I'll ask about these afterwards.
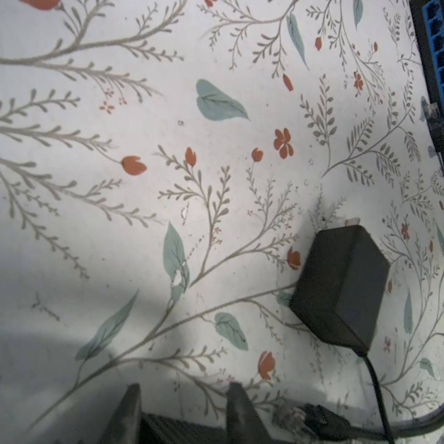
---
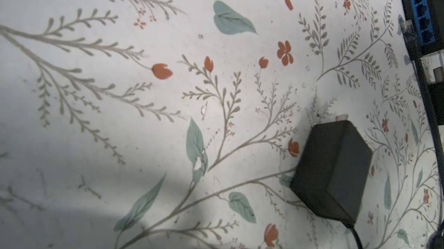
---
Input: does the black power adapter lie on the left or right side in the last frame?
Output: right
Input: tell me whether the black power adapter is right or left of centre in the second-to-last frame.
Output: right
